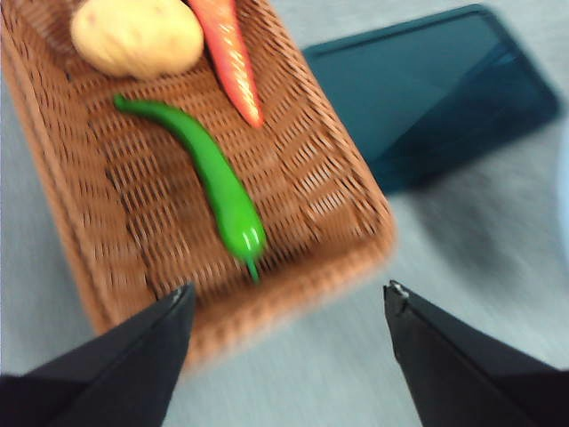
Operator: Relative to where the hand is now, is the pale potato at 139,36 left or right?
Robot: Left
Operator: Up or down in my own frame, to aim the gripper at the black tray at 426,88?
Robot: Up
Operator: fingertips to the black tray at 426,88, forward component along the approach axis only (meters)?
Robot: Approximately 0.314 m
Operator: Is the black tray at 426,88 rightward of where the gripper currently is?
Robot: Yes
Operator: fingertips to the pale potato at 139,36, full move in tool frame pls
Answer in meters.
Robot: Left: 0.108 m; up: 0.089 m; forward: 0.199 m
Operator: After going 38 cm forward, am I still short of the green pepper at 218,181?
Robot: No
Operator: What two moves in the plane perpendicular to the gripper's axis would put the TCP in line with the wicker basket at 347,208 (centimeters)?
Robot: Right: 4.1 cm; down: 2.8 cm
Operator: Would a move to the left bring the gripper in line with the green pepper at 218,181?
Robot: Yes
